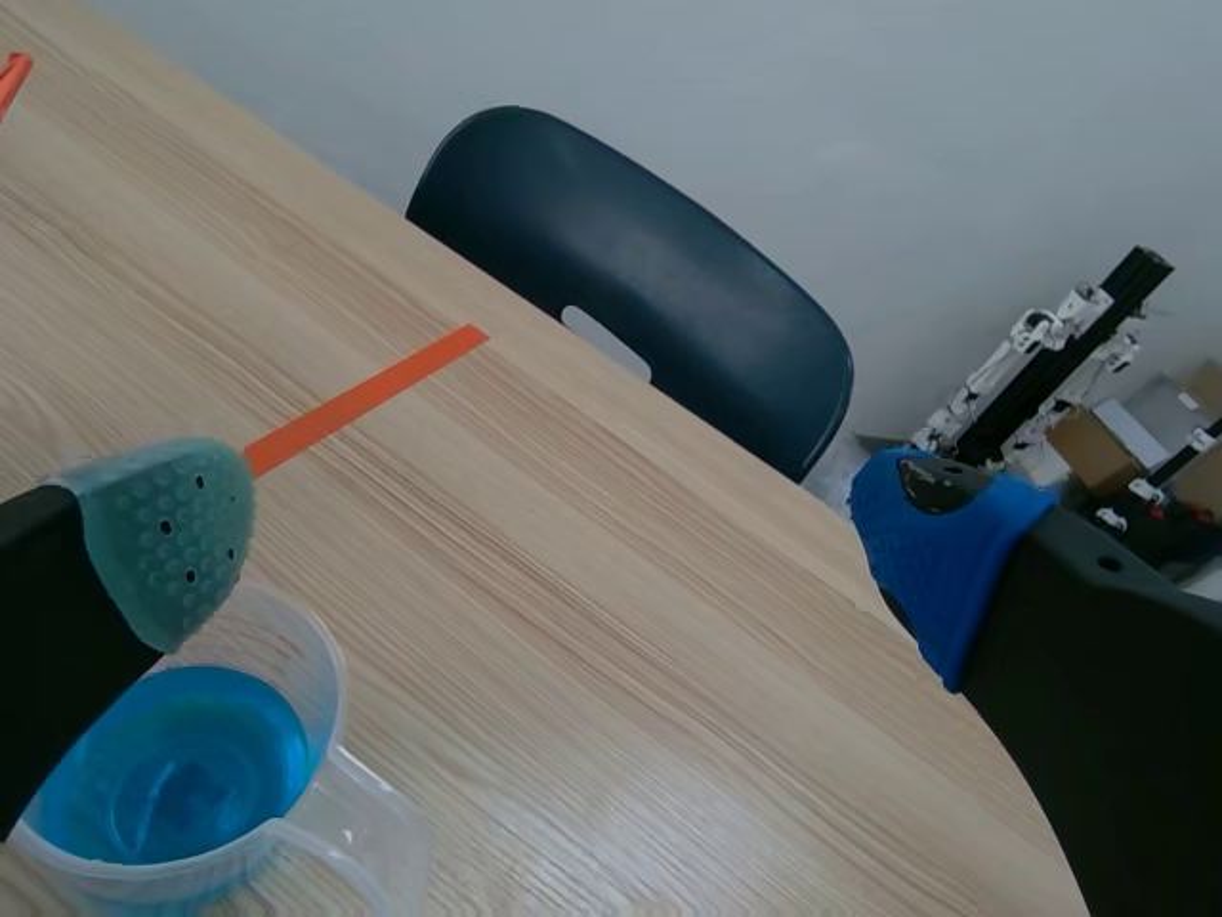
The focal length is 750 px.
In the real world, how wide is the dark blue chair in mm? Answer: approximately 135 mm
